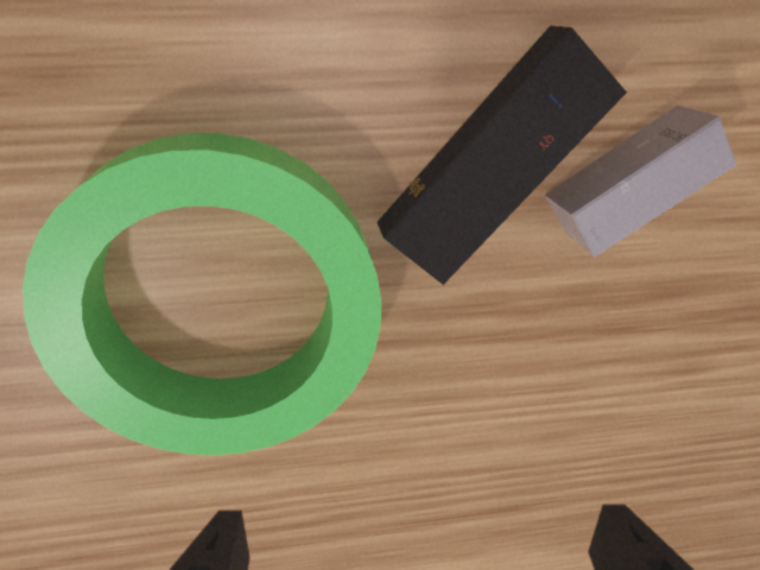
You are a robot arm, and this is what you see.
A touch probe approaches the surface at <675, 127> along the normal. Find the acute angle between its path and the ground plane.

0 deg.

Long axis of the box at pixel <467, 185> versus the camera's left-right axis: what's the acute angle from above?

49 deg.

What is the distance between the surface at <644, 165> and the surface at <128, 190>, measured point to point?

15.5 centimetres.

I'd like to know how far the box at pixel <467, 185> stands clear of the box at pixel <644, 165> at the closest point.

1.3 centimetres.

